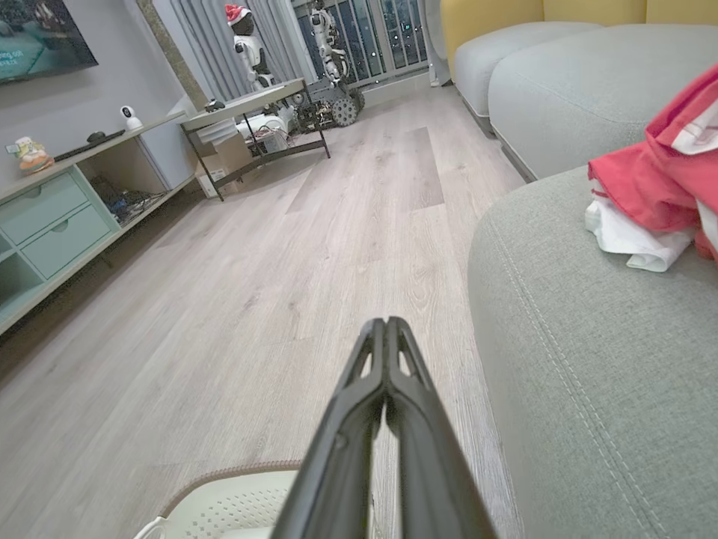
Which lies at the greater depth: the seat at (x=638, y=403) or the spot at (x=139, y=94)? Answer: the spot at (x=139, y=94)
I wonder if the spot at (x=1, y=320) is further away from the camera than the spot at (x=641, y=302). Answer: yes
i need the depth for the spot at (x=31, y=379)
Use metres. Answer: 1.27 m
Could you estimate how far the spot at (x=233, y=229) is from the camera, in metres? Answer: 1.82 m
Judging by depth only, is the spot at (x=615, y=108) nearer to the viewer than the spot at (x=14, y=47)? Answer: yes
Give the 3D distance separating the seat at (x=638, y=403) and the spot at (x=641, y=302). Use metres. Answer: 0.08 m
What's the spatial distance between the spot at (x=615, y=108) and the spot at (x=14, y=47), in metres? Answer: 2.42 m
